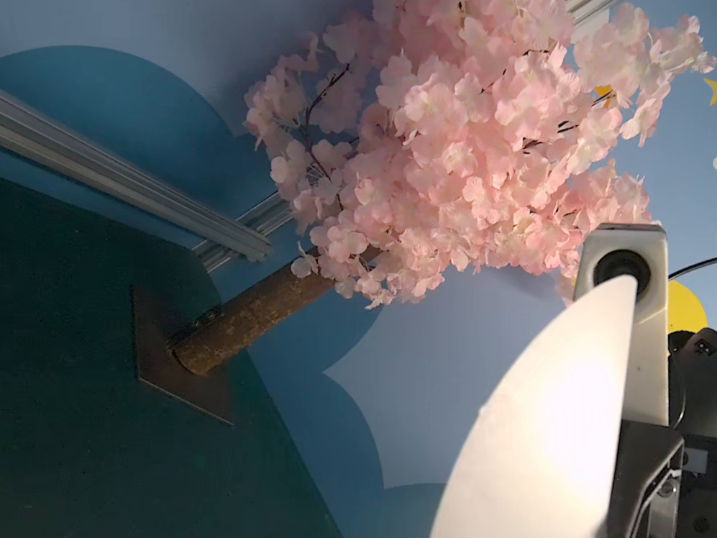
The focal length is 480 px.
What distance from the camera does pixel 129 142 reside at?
0.606 m

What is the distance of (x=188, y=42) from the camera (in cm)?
53.5

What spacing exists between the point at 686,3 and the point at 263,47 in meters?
0.642

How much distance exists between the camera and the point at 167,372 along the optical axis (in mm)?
580

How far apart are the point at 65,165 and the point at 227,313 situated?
0.191m

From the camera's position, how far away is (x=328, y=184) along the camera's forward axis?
1.785 ft

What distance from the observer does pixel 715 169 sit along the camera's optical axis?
0.665 metres

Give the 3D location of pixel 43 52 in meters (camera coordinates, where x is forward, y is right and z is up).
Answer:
(0.494, -0.247, 0.161)

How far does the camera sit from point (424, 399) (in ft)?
2.411

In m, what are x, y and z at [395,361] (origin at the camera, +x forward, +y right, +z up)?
(0.753, 0.062, -0.139)

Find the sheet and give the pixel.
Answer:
(529, 509)

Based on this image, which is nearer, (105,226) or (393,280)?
(393,280)

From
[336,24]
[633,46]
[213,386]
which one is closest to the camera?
[633,46]

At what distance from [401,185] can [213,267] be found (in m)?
0.424

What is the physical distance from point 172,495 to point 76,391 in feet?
0.397

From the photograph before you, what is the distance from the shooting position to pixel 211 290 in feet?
2.563

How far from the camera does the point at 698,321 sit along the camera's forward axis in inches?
24.91
